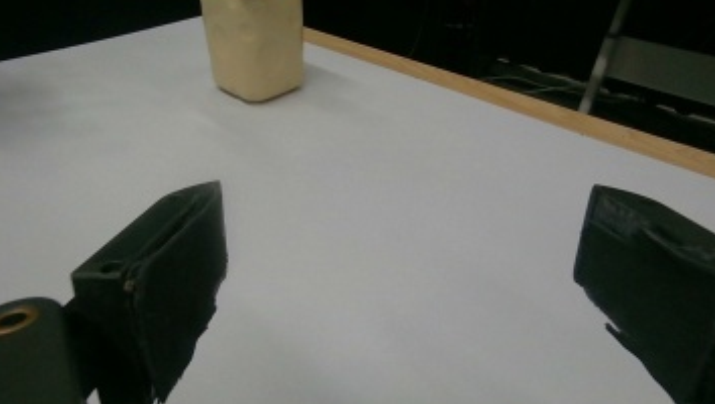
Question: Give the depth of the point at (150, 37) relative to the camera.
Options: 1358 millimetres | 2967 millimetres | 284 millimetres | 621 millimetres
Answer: 621 millimetres

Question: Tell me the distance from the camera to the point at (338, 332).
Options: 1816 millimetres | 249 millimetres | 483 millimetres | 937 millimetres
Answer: 249 millimetres

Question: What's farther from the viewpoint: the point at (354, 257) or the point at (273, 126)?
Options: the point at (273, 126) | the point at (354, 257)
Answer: the point at (273, 126)

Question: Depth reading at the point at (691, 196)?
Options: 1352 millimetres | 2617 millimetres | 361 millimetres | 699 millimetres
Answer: 361 millimetres

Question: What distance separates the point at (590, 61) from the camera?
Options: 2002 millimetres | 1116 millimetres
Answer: 2002 millimetres

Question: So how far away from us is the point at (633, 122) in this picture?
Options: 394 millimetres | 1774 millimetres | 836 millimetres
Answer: 1774 millimetres

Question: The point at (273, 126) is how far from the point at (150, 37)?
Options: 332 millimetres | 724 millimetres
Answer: 332 millimetres

